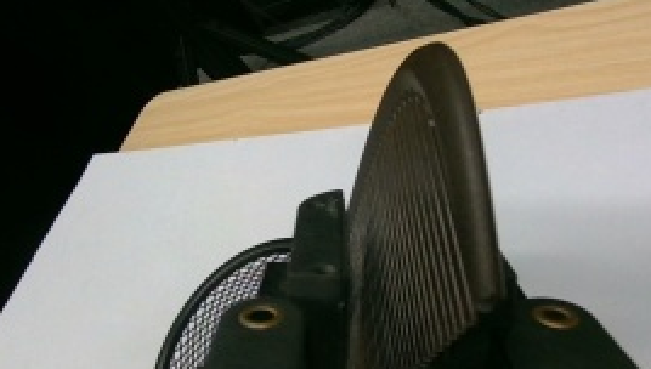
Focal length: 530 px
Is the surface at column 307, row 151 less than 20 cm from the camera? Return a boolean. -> False
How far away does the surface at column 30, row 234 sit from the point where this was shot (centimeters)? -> 120 cm
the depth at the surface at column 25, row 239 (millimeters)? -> 1189 mm
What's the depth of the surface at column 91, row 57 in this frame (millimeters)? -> 1374 mm
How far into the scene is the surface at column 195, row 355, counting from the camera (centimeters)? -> 20 cm
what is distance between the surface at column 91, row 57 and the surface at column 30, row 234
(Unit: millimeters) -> 479 mm
